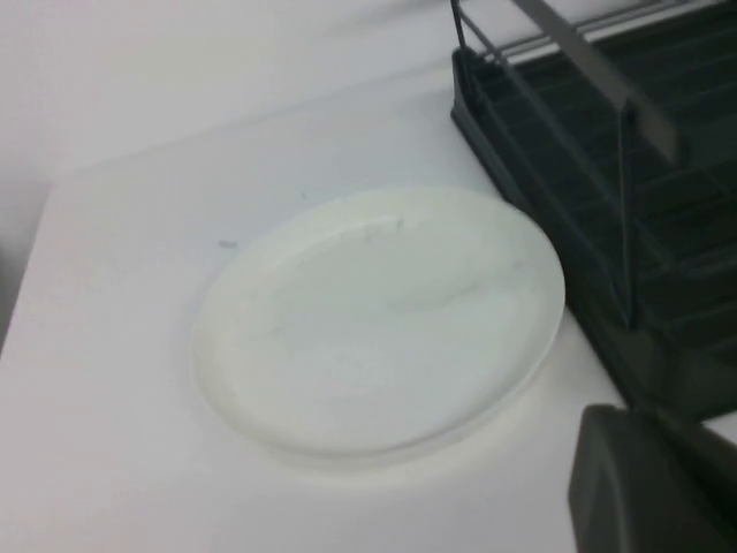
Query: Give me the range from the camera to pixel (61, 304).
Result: approx. 0.440 meters
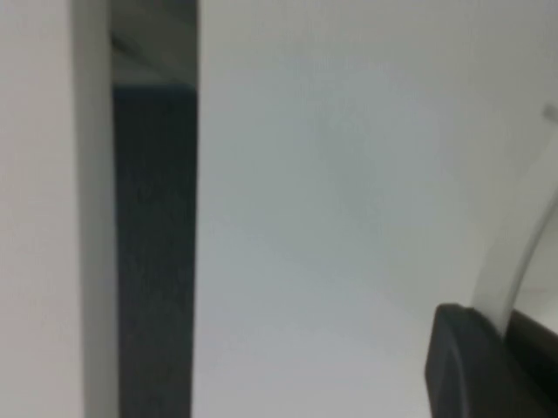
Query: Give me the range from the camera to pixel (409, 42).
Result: approx. 0.204 meters
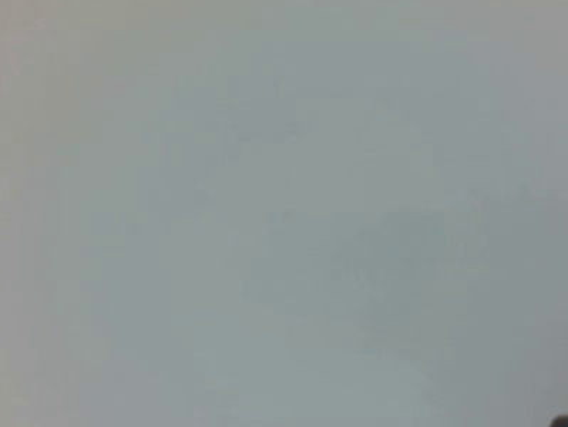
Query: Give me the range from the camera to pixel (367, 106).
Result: approx. 0.498 meters
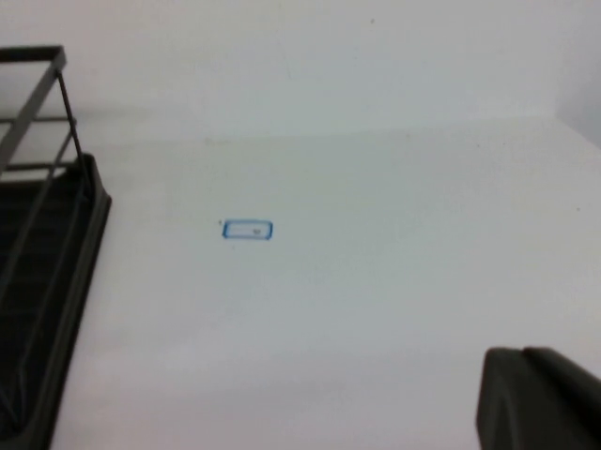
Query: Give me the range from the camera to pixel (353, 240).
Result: approx. 0.421 meters
